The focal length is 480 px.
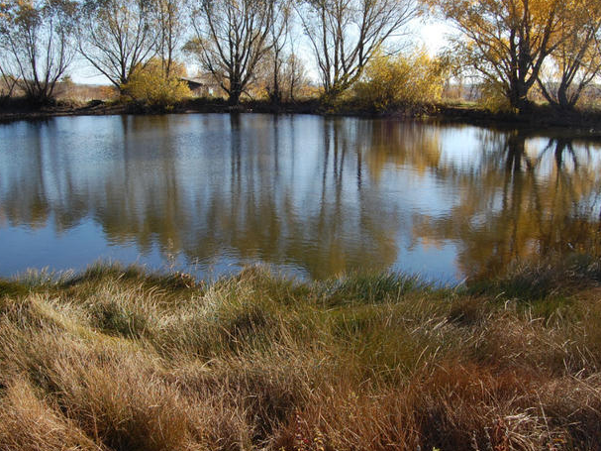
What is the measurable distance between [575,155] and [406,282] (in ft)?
43.2

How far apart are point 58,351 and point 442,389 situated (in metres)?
2.46

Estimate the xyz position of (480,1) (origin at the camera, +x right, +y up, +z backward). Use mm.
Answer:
(9804, 12198, -25857)

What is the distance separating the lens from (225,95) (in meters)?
40.7

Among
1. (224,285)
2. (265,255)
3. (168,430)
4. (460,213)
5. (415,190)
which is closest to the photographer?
(168,430)

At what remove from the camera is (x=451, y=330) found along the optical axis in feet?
12.6

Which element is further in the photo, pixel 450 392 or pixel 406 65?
pixel 406 65

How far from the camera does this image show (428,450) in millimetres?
2420

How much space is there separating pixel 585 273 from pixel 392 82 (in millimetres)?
26536

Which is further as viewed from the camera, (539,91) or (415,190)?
(539,91)

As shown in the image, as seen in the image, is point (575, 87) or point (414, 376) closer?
point (414, 376)

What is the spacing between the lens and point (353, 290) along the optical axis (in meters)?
5.33

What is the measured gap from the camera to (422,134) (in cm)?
2124

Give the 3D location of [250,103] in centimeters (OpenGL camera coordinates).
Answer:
(-385, 926, -3595)

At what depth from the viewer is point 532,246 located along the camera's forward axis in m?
7.45

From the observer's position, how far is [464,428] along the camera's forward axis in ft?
8.06

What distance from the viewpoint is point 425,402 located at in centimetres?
265

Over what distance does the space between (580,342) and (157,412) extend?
3.05 m

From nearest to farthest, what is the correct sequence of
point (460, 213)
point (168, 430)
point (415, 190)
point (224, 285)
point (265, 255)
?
point (168, 430)
point (224, 285)
point (265, 255)
point (460, 213)
point (415, 190)

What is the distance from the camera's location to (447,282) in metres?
5.88

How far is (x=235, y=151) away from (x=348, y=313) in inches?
492

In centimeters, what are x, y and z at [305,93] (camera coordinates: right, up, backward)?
(38, 1045, -3757)

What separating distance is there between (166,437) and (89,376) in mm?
673
